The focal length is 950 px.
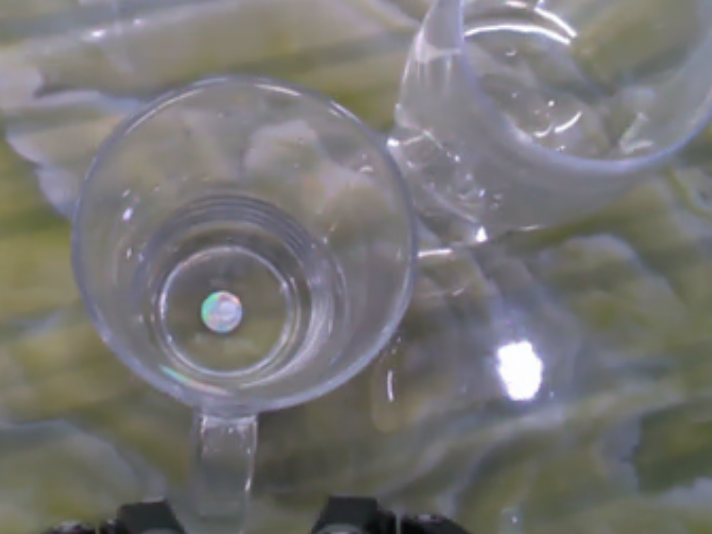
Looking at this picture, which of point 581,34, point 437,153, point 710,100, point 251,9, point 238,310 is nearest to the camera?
point 710,100

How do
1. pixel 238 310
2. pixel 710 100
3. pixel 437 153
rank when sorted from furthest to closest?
pixel 238 310 → pixel 437 153 → pixel 710 100

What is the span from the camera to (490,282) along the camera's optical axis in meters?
0.394

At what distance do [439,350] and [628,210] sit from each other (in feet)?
0.334

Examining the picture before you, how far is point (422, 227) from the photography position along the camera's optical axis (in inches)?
15.52

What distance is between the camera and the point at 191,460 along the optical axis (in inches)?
14.08

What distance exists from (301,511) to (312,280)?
8.8cm

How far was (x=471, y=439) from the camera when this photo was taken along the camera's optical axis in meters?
0.380

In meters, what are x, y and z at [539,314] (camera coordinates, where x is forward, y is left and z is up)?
(0.395, -0.073, -0.019)

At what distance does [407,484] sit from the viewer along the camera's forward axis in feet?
1.220

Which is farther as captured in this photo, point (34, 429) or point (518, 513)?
point (518, 513)

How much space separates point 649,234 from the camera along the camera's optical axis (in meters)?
0.412

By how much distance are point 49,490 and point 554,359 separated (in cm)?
20.2

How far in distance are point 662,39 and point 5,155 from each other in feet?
0.792

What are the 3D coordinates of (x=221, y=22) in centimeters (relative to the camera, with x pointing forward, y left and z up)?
(39.5, 5.6, 10.2)

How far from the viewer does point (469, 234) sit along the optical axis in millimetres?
397

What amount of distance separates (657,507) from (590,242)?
107 mm

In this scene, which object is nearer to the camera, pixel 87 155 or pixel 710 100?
pixel 710 100

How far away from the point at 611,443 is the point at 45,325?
22.5cm

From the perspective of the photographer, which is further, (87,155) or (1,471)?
(87,155)

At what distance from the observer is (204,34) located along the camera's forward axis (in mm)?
393

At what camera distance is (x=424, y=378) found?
15.01 inches

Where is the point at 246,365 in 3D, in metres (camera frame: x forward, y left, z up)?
(0.367, 0.042, -0.038)
